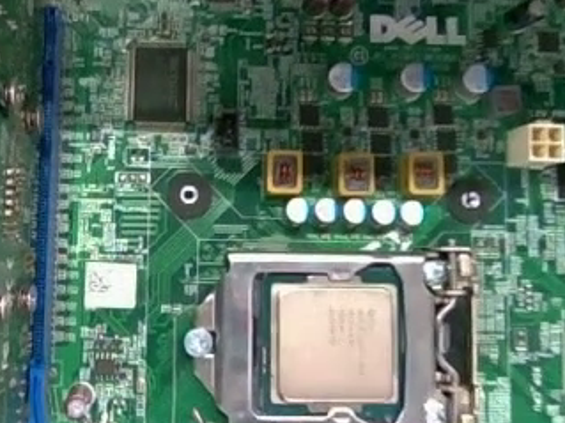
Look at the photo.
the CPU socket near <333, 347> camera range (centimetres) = 18.0
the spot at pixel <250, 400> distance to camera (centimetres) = 17.8
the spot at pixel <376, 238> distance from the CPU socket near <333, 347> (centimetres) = 3.1
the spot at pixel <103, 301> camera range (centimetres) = 17.7
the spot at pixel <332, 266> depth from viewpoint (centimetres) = 18.2
